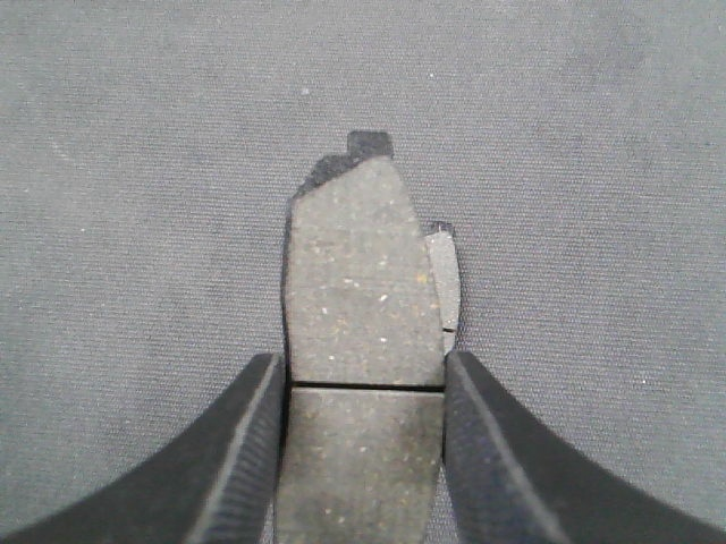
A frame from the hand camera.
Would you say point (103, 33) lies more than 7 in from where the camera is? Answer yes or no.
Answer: yes
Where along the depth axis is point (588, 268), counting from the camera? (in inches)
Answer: 11
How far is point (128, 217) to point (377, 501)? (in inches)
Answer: 10
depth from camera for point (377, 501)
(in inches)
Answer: 5
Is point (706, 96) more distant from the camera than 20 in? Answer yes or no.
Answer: no
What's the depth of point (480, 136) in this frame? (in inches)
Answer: 12
